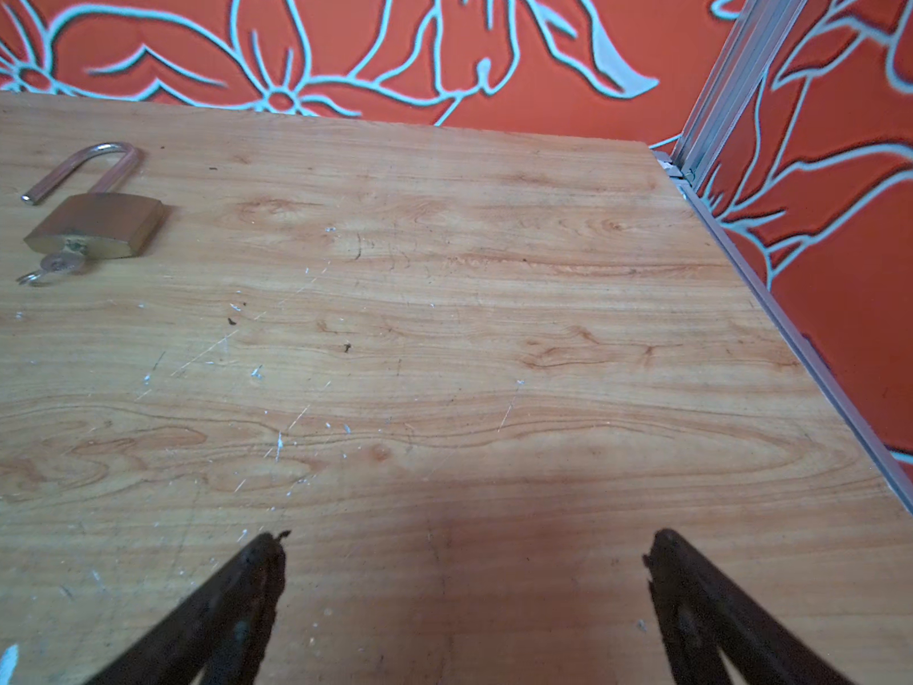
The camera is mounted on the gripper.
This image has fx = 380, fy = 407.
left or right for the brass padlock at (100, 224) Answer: left
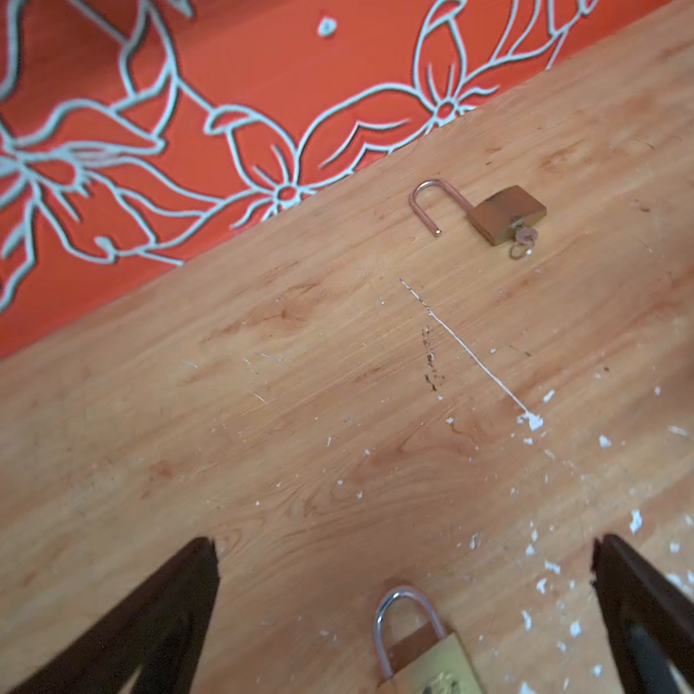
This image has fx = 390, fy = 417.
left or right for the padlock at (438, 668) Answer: right
